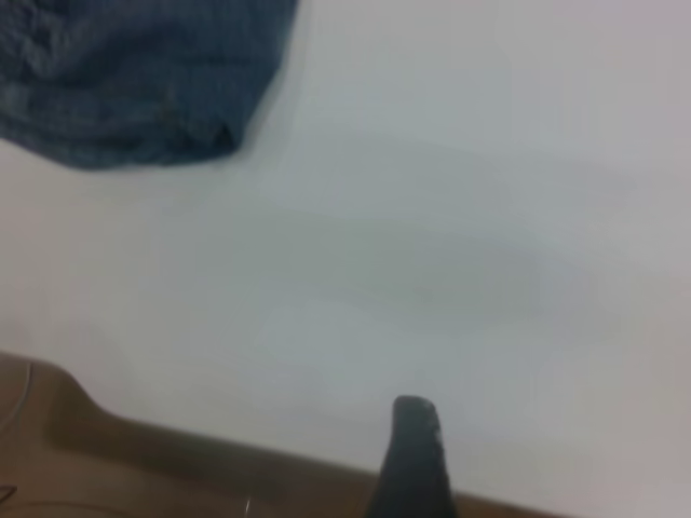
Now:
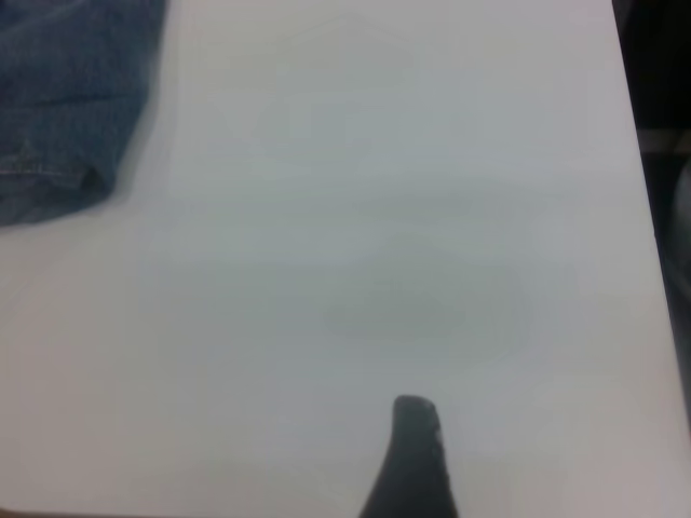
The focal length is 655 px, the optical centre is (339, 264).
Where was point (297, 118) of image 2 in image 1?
[415, 103]
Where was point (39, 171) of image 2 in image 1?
[179, 122]
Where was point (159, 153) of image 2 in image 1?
[285, 121]
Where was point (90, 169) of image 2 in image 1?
[223, 127]
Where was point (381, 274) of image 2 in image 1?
[475, 261]
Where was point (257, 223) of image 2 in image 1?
[367, 198]
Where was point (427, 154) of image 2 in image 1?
[534, 154]
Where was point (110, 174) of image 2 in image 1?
[241, 134]
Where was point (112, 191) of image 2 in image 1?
[241, 150]
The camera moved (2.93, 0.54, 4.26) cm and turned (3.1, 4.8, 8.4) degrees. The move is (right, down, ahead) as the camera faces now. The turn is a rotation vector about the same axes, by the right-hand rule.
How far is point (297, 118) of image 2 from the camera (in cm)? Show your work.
In image 1: (415, 103)
Lens distortion: small
With the camera's turn undone = (415, 103) rotated by (-3.1, -4.8, -8.4) degrees = (338, 135)
Shift in x = 338 - 297 = 41 px
Pixels from centre = 338 - 339 = -1 px
Depth = (focal length × move right - pixels from centre × move ahead) / shift = (655 × 2.93 - (-1) × 4.26) / 41 = (1919.15 - (-4.26)) / 41 = 1923.41 / 41 = 46.9 cm
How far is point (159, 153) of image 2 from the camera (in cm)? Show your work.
In image 1: (285, 121)
Lens distortion: small
With the camera's turn undone = (285, 121) rotated by (-3.1, -4.8, -8.4) degrees = (212, 170)
Shift in x = 212 - 159 = 53 px
Pixels from centre = 212 - 339 = -127 px
Depth = (focal length × move right - pixels from centre × move ahead) / shift = (655 × 2.93 - (-127) × 4.26) / 53 = (1919.15 - (-541.02)) / 53 = 2460.17 / 53 = 46.4 cm
